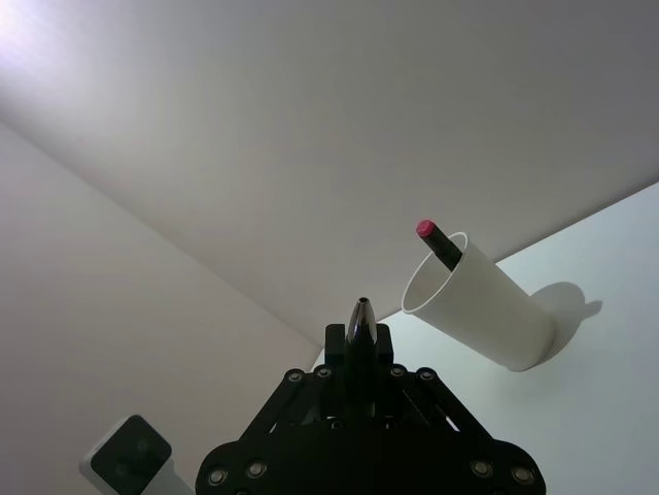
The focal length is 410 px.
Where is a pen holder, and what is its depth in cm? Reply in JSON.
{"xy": [475, 303], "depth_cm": 32.2}
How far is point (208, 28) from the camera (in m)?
0.472
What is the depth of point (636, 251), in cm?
32.3
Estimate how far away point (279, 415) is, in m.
0.136
